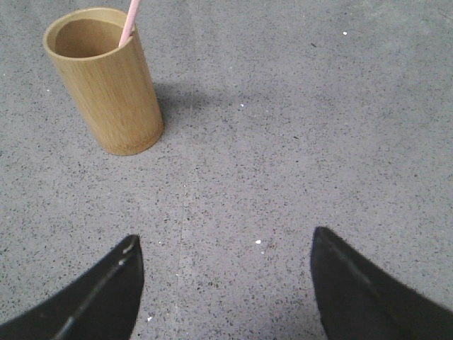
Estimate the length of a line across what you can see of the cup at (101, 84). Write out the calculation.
True size ≈ 7.5 cm
Opposite edges: (74, 99), (145, 60)
Size in pixels = √((145 − 74)² + (99 − 60)²) = 81 px
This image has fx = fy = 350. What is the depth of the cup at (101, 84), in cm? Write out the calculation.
Depth = focal length × true size ÷ size in pixels = 350 × 7.5 ÷ 81 = 32.4 cm
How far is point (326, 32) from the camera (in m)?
0.511
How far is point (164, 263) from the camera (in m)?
0.313
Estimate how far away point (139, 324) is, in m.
0.283
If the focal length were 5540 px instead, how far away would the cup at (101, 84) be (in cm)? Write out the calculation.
Depth = focal length × true size ÷ size in pixels = 5540 × 7.5 ÷ 81 = 513.0 cm
